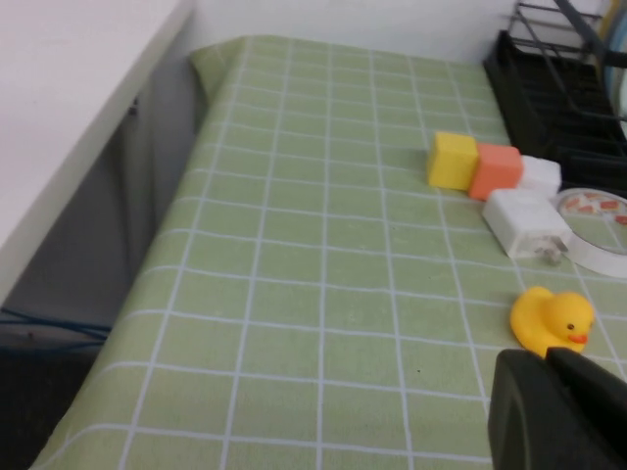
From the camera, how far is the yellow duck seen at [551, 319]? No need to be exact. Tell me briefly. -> 0.38 m from the camera.
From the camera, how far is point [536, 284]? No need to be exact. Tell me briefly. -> 0.44 m from the camera.
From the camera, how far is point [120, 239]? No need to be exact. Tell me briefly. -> 0.98 m from the camera.
